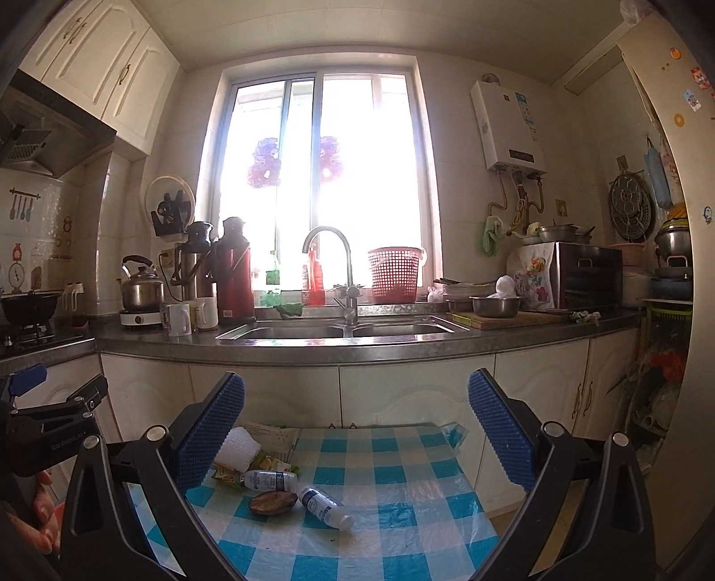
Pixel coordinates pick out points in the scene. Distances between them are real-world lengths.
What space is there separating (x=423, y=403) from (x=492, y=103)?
141.4 cm

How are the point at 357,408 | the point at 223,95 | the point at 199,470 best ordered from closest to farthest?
the point at 199,470, the point at 357,408, the point at 223,95

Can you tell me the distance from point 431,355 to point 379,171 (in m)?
1.019

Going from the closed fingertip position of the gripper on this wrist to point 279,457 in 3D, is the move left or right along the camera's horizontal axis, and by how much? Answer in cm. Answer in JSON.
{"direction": "left", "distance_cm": 15.3}

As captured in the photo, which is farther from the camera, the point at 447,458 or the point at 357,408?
the point at 357,408

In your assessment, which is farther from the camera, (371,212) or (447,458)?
(371,212)

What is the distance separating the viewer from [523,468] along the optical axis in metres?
0.062

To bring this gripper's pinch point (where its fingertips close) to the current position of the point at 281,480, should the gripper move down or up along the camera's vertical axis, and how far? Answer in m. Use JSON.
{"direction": "down", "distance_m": 0.262}

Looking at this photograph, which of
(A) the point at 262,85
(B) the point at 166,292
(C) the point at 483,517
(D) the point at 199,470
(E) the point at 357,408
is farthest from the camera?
(A) the point at 262,85

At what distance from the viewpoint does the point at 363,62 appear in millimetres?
1219

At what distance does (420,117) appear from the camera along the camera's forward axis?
4.078ft

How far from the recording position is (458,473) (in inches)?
16.03

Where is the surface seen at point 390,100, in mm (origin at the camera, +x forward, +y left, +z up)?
(1285, -179, 1122)

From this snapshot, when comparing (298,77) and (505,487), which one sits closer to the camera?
(505,487)

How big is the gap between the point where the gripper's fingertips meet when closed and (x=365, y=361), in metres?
0.493

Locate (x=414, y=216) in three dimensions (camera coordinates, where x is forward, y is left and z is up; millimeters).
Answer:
(1295, -267, 387)

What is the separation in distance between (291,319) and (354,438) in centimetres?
63.0

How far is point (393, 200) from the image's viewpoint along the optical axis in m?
1.291

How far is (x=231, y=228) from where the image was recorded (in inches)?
38.29

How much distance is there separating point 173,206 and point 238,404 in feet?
4.265

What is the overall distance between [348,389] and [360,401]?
43 mm

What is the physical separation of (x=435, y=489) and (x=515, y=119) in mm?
1567

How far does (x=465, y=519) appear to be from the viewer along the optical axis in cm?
28.2

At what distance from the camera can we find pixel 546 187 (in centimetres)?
116.8

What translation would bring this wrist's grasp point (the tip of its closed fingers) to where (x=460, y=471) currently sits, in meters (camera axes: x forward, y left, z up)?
(0.282, -0.185, -0.289)

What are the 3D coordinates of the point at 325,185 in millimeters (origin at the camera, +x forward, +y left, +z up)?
(1277, 170, 545)

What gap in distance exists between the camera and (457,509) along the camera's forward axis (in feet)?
1.014
